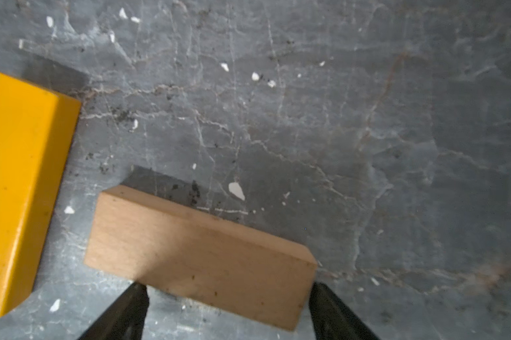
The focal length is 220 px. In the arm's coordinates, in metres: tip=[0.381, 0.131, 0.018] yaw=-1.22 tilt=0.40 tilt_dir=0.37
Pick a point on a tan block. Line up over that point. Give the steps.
Tan block: pixel (198, 260)
Spot straight below the gripper: (233, 292)
Gap right in the image ≈ -0.014 m
Gap up in the image ≈ 0.017 m
Image right, in the arm's axes = (cos(yaw), sin(yaw)) = (cos(-1.22), sin(-1.22)) = (0.344, -0.939)
Image up, in the arm's axes = (-sin(yaw), cos(yaw)) = (0.939, 0.344)
Move = gap right × image right + gap up × image up = -0.014 × (0.344, -0.939) + 0.017 × (0.939, 0.344) = (0.011, 0.019) m
New position = tip + move = (0.381, 0.131) + (0.011, 0.019) = (0.392, 0.150) m
Distance to move = √(0.011² + 0.019²) = 0.022 m
Lined up to begin with (within 0.02 m)? 0.022 ≥ 0.02, so no
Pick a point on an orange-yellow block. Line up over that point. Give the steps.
Orange-yellow block: pixel (7, 192)
Spot straight below the gripper: (233, 292)
Gap right in the image ≈ -0.089 m
Gap up in the image ≈ 0.041 m
Image right, in the arm's axes = (cos(yaw), sin(yaw)) = (cos(-1.22), sin(-1.22)) = (0.344, -0.939)
Image up, in the arm's axes = (-sin(yaw), cos(yaw)) = (0.939, 0.344)
Move = gap right × image right + gap up × image up = -0.089 × (0.344, -0.939) + 0.041 × (0.939, 0.344) = (0.008, 0.098) m
New position = tip + move = (0.381, 0.131) + (0.008, 0.098) = (0.389, 0.229) m
Distance to move = √(0.008² + 0.098²) = 0.098 m
Lined up to begin with (within 0.02 m)? 0.098 ≥ 0.02, so no
